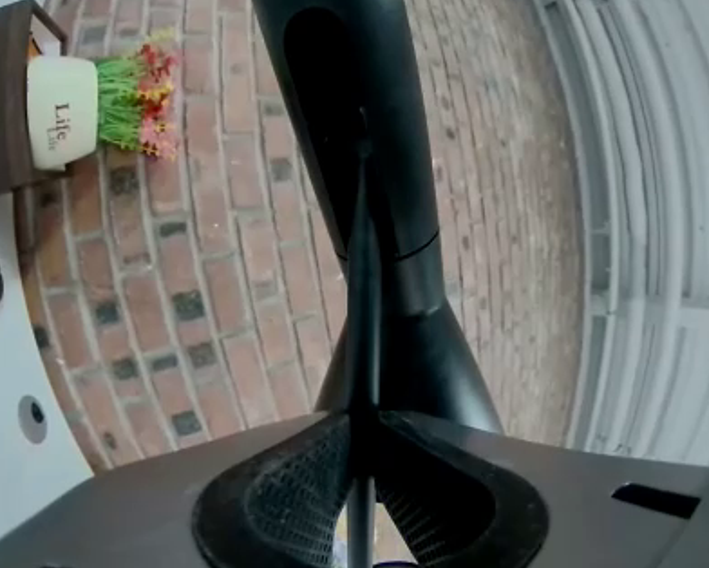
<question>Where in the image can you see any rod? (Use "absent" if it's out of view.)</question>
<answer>360,413</answer>
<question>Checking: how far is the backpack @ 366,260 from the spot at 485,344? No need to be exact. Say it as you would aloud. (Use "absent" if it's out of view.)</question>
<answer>absent</answer>
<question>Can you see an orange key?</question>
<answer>No</answer>
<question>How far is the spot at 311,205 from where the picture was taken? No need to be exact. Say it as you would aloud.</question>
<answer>Four hundred twenty-eight millimetres</answer>
